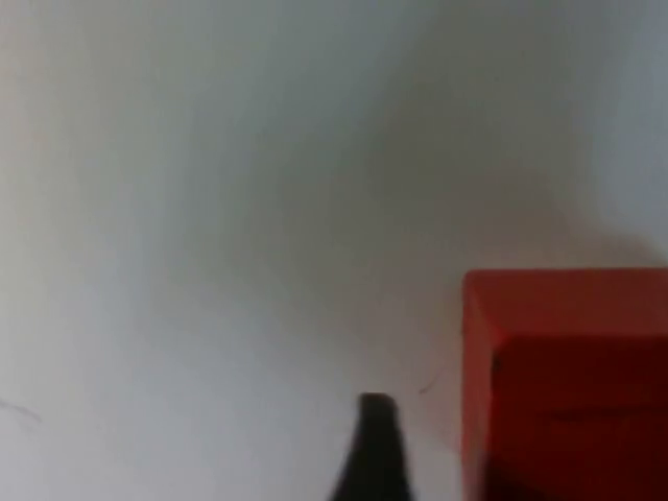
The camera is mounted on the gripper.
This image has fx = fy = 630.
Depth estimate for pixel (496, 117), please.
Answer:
148 millimeters
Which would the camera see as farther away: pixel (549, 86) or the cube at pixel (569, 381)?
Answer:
Pixel (549, 86)
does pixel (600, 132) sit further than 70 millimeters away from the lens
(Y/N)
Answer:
Y
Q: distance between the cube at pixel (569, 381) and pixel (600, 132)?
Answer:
68 millimeters
